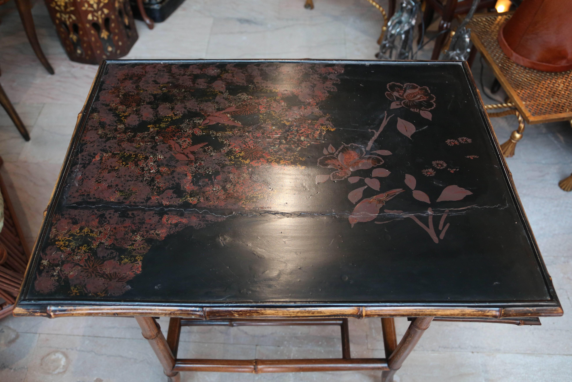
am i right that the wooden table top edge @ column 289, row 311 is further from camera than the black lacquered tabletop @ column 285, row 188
No

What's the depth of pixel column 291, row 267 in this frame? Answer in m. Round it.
0.79m

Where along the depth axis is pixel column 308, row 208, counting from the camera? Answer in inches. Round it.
33in

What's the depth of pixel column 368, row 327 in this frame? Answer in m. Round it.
1.12m

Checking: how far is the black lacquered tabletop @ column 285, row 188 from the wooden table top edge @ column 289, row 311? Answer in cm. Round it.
20cm

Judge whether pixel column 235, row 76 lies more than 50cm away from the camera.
Yes

